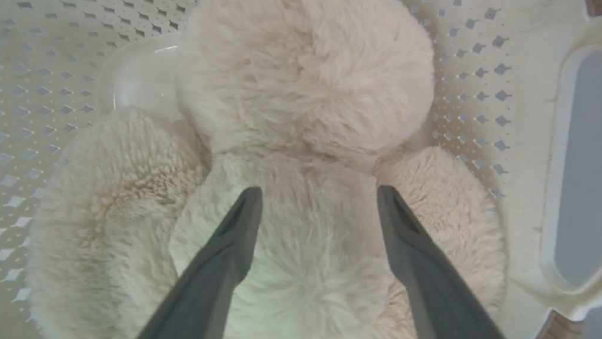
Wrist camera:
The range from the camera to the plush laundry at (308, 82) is 5.1 inches.
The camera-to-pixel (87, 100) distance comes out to 8.4 inches.
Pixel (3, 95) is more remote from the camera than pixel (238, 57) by 1.1 inches.
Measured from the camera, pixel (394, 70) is 5.4 inches away.
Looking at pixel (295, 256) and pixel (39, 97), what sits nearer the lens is pixel (295, 256).
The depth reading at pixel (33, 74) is 6.8 inches.
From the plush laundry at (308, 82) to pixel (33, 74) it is 6.6 inches.
